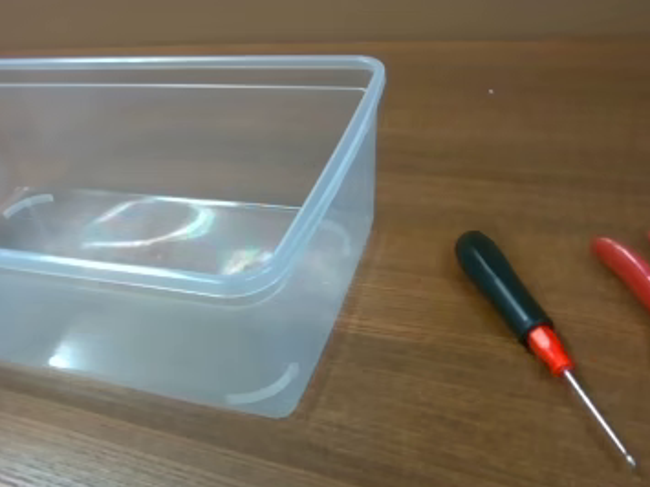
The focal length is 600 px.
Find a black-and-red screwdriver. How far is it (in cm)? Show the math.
Pixel: (484, 264)
Edges: (463, 234), (631, 467)
Apparent size = √((631 - 463)² + (467 - 234)²) = 287 px
Actual size ≈ 14.2 cm
Depth = focal length × actual size / apparent size = 600 × 14.2 / 287 = 29.7 cm
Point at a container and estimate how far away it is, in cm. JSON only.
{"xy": [103, 209], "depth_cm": 42.8}
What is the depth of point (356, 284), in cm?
33.7
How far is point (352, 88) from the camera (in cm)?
32.0
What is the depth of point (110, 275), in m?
0.21
